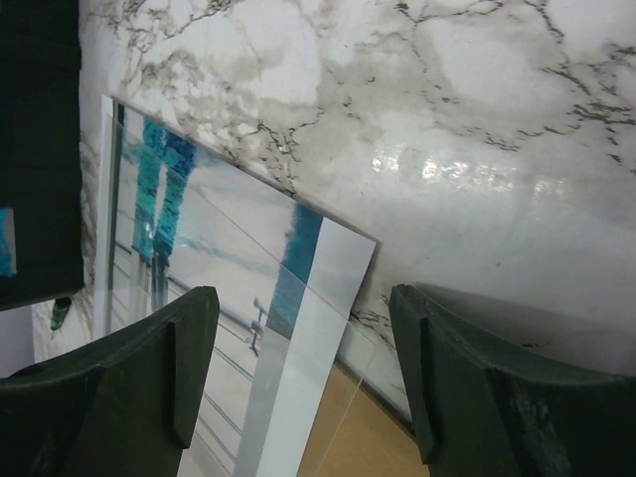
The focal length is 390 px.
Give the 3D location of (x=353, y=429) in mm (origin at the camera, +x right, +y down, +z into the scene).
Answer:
(15, 86, 176)

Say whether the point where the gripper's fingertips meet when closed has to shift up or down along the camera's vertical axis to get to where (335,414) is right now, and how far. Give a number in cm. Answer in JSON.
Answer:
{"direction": "down", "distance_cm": 6.2}

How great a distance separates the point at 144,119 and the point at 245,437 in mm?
235

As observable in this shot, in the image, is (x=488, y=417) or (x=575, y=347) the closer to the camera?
(x=488, y=417)

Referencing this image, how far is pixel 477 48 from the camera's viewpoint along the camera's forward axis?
0.12 metres

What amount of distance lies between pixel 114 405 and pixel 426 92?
0.13m

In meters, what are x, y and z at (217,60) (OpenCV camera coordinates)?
(-0.060, -0.104, 0.223)

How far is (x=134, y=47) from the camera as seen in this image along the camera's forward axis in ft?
0.96

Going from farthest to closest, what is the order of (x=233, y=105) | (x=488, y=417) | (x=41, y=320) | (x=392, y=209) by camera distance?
(x=41, y=320), (x=233, y=105), (x=392, y=209), (x=488, y=417)

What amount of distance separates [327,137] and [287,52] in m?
0.05

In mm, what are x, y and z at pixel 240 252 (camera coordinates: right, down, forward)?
(-45, 7, 222)

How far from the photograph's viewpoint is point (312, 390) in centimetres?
19.1

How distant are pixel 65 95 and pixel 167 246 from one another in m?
0.22

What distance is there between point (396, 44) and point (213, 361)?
209mm

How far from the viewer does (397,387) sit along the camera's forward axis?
6.26 inches

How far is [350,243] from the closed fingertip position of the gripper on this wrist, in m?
0.03

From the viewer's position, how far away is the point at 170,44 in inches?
10.11

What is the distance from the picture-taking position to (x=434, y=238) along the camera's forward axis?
0.14 m

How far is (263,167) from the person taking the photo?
8.02 inches

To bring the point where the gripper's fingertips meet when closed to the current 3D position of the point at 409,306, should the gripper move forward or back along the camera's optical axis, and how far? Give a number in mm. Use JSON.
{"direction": "back", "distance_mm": 33}

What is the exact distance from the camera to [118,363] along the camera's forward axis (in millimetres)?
75

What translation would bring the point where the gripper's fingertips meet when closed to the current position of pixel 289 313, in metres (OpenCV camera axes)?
(-0.010, 0.017, 0.049)

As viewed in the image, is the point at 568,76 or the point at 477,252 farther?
the point at 477,252

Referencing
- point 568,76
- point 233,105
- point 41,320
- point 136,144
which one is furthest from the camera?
point 41,320

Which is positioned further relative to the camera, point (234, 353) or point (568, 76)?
point (234, 353)

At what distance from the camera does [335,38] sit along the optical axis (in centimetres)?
16.3

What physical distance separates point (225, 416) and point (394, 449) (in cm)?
13.0
